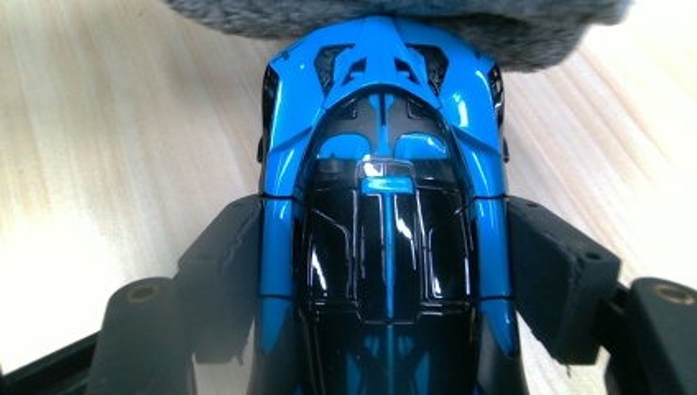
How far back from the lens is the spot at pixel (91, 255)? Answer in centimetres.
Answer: Approx. 15.0 cm.
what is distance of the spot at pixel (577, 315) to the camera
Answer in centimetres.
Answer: Approx. 6.4 cm.
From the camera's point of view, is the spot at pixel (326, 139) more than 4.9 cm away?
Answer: Yes.
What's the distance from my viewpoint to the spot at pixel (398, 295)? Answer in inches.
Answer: Approx. 2.9 in.
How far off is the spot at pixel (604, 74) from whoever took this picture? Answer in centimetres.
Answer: Approx. 18.0 cm.
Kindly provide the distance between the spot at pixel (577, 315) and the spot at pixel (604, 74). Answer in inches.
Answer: Approx. 6.6 in.
